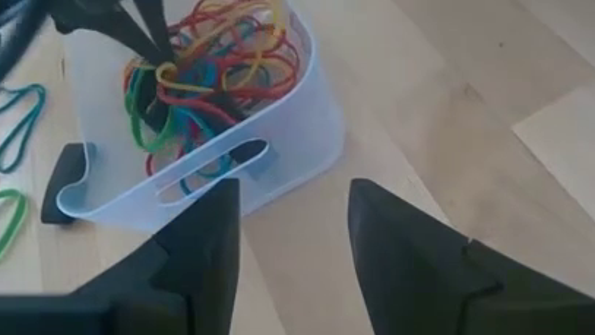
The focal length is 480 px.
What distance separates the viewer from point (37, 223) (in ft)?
1.046

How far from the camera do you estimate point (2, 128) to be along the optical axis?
38.0 cm

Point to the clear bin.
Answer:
(266,128)

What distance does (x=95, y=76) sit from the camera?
14.27 inches

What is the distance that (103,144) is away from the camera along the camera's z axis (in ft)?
1.077

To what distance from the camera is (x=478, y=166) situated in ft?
0.761

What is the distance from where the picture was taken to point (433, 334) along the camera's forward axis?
0.246ft

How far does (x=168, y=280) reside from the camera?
0.207 ft

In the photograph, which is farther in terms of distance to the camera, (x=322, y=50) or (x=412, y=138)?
(x=322, y=50)

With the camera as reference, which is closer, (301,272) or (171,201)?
(171,201)

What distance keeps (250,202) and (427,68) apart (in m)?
0.121

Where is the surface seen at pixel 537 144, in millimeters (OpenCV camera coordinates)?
(108, -11, 227)

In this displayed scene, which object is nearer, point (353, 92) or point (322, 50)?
point (353, 92)

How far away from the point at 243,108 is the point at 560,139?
15.3cm

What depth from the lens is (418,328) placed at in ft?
0.261

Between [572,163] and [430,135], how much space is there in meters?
0.061

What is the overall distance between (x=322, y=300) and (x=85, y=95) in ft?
0.818

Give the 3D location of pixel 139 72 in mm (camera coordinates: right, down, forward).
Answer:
(-104, -62, 298)
